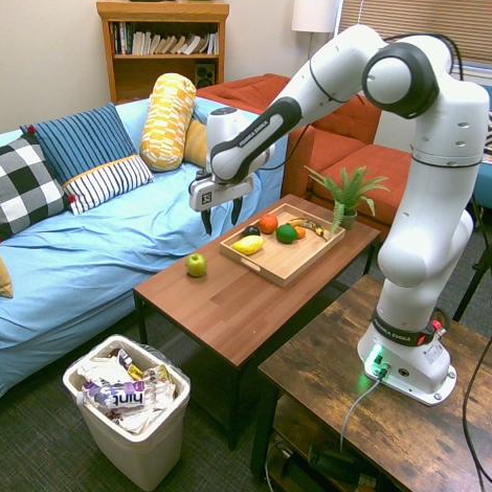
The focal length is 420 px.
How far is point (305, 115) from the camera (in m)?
0.820
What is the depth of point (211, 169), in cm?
95.6
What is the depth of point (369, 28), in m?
0.730
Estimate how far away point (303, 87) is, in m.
0.801
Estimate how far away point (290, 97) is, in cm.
81.2
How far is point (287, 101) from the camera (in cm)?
81.1
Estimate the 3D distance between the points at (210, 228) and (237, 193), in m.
0.124
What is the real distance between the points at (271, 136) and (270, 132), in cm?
0.9
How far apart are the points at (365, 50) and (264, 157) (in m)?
0.331
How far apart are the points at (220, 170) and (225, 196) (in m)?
0.208
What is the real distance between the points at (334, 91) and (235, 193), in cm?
43.9
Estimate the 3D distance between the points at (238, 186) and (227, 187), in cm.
3.5
